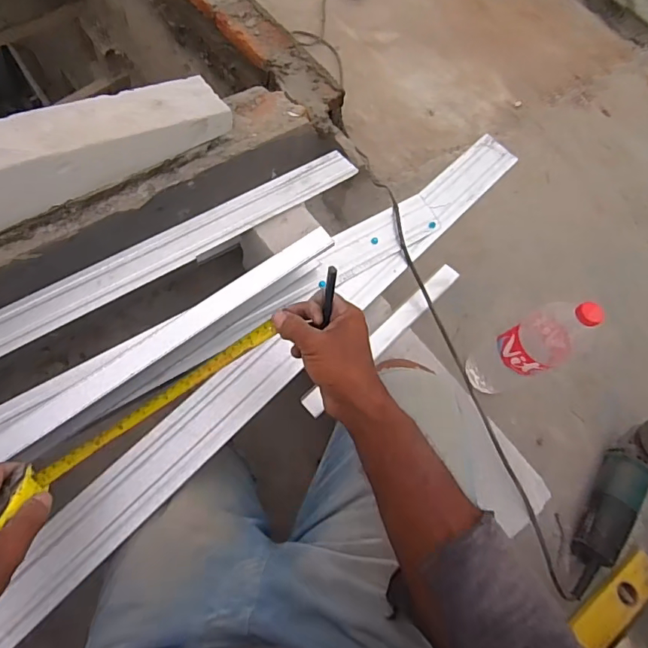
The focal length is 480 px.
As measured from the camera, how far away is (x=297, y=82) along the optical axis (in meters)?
0.93

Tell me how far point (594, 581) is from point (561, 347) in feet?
1.16

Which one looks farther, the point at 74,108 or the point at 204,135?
the point at 204,135

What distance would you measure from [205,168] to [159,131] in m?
0.12

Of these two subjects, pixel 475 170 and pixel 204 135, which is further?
pixel 475 170

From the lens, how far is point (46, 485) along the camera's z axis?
44.4cm

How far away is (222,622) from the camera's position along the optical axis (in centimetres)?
48.8

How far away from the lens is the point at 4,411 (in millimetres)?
562

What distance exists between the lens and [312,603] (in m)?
0.50

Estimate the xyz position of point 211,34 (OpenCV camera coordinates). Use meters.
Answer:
(-0.268, -0.692, 1.038)

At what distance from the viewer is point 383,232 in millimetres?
771

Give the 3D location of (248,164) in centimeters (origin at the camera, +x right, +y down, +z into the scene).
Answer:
(-15.2, -32.1, 91.1)

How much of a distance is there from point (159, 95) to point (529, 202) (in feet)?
2.77

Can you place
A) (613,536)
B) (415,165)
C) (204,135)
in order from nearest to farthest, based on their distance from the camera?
(204,135)
(613,536)
(415,165)

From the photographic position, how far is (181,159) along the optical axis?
0.78m

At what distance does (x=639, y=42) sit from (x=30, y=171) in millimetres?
1613

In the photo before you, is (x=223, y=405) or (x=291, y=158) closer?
(x=223, y=405)

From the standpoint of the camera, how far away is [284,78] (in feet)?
3.05

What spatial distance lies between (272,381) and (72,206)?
43.4 cm

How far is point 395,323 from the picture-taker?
760mm

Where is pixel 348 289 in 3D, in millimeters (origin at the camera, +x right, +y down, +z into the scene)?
(32, -55, 717)

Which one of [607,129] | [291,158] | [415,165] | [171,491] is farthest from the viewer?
[607,129]

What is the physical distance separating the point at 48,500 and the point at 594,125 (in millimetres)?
1396
